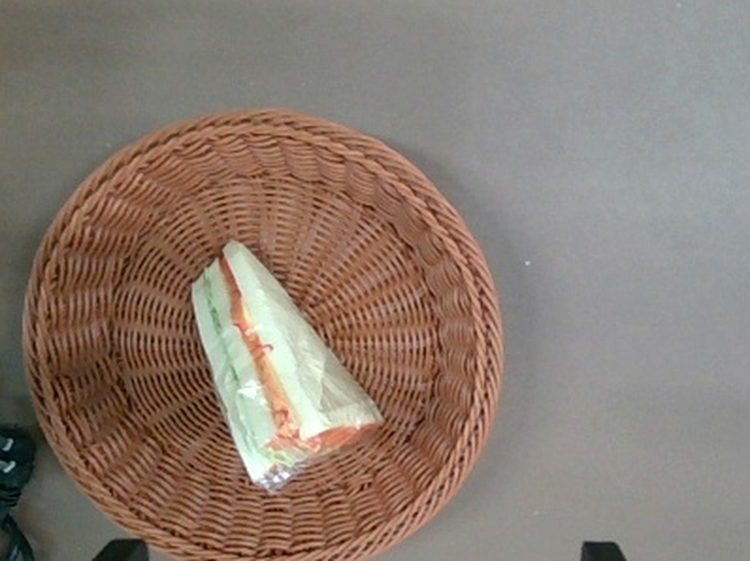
Operator: For 'the gripper does not have the sandwich on its ___ side' to be inaccurate in the camera view, which word goes in the blank, left or right?
(A) left
(B) right
Robot: (A)
Operator: Which way does the basket at <102, 234> travel if it's shoved outward, away from the photo's middle, right or left?
(A) left
(B) right
Robot: (A)
